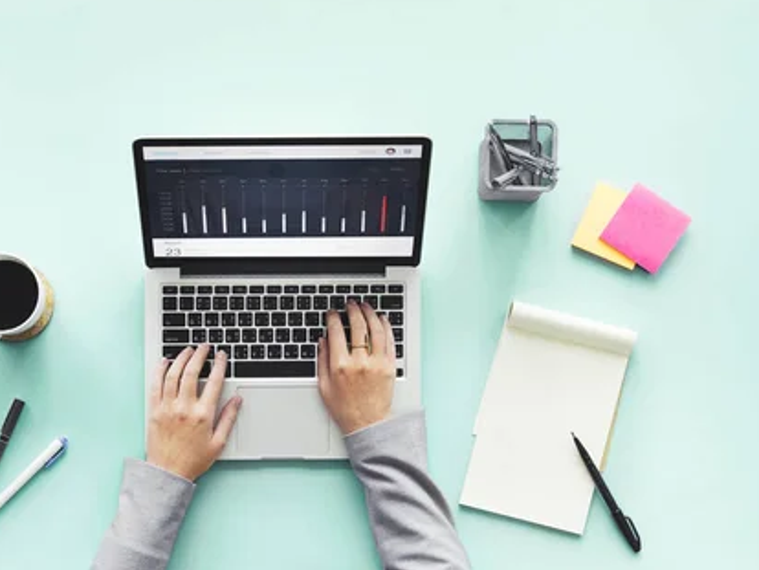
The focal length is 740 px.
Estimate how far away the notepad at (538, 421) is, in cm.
98.2
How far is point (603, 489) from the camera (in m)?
0.967
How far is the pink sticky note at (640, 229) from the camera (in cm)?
100.7
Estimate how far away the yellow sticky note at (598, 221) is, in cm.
101.6
